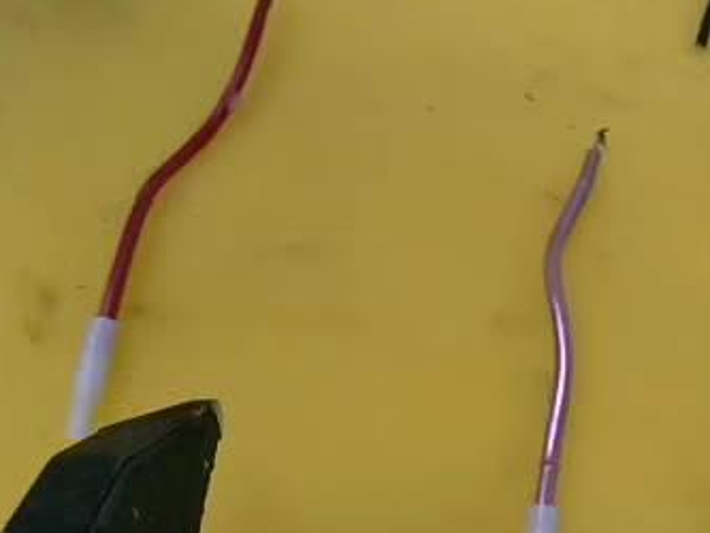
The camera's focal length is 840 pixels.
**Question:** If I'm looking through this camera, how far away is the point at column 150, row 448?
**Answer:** around 8.3 centimetres

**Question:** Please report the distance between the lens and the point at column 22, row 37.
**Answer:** around 19.0 centimetres

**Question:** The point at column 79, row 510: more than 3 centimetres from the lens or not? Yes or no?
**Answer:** yes

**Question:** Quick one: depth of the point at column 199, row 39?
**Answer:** around 19.0 centimetres

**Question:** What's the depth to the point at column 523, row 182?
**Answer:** around 17.4 centimetres

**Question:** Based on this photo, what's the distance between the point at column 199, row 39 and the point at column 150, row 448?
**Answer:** around 12.7 centimetres

